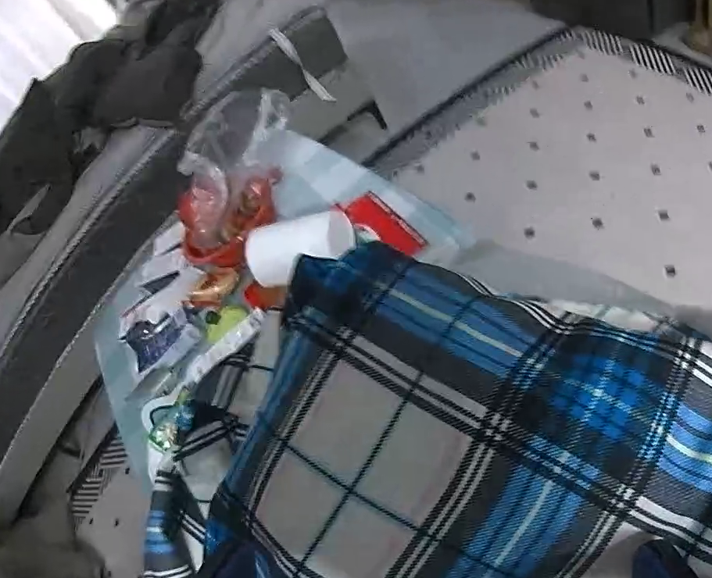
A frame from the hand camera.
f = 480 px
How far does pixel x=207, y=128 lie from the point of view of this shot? Approximately 25.4 inches.
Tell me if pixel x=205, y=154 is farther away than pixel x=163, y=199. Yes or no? no
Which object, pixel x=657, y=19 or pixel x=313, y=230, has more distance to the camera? Pixel x=657, y=19, I'd say.
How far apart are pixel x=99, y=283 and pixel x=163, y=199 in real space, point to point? Close to 10.2 inches.
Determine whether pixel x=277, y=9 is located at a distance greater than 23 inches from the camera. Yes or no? yes
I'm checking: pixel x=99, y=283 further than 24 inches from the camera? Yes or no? yes
